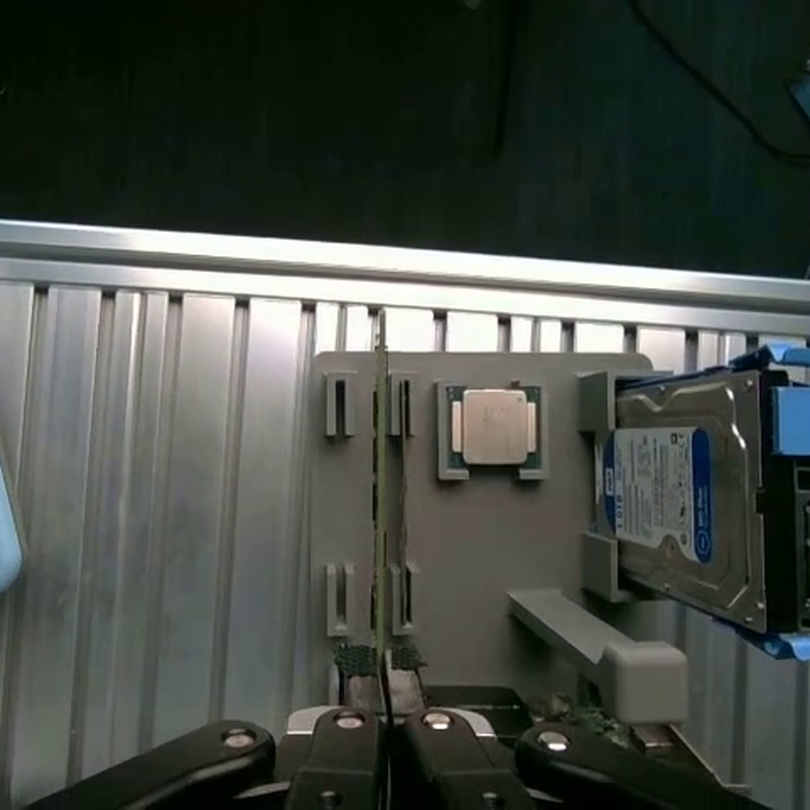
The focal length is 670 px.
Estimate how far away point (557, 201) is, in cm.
129.8
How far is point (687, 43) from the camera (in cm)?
134.9
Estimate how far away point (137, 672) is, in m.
0.384
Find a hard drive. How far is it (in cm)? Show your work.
Pixel: (706, 463)
Opposite edges: (705, 611), (712, 370)
Span in the image = √((712 - 705)² + (611 - 370)²) = 241 px
True span ≈ 10.5 cm
Distance from the camera = focal length × true span / span in the image = 670 × 10.5 / 241 = 29.2 cm
